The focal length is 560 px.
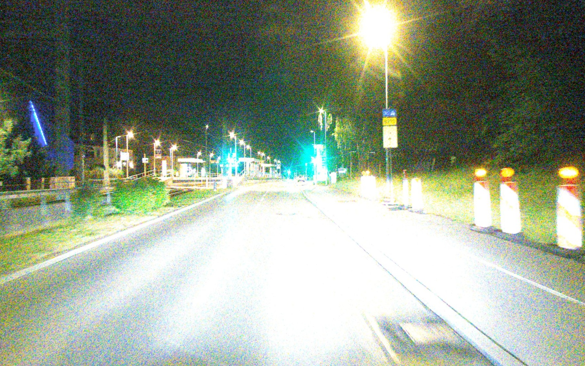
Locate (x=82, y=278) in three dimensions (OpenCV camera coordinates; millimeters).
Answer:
(-3083, 1339, 8195)

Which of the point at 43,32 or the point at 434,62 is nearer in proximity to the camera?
the point at 43,32

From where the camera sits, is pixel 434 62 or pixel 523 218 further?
pixel 434 62

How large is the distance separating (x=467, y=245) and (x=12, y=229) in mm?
9396

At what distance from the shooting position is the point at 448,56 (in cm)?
4295

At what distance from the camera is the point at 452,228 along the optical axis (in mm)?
14600

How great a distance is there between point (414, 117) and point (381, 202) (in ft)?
65.6

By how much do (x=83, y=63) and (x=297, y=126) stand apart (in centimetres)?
6195

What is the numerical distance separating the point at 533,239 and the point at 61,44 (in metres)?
13.1

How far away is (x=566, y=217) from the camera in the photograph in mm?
9522

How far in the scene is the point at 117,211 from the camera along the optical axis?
53.4 feet

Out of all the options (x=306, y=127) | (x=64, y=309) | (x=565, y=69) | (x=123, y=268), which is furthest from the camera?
(x=306, y=127)

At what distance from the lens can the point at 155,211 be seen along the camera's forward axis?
20.7 metres

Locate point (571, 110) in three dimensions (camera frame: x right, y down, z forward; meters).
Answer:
(9.98, -2.48, 19.84)

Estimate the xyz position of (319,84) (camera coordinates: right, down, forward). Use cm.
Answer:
(198, -697, 4114)

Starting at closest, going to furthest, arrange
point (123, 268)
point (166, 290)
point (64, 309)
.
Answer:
1. point (64, 309)
2. point (166, 290)
3. point (123, 268)

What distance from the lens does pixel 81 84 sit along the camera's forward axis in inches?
616

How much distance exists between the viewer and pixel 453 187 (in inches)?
881

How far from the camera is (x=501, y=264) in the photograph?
29.5 ft

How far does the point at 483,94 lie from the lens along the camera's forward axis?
31.6 m

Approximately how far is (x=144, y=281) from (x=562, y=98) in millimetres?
17672

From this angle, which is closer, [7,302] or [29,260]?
[7,302]

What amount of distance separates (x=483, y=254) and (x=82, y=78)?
1165cm
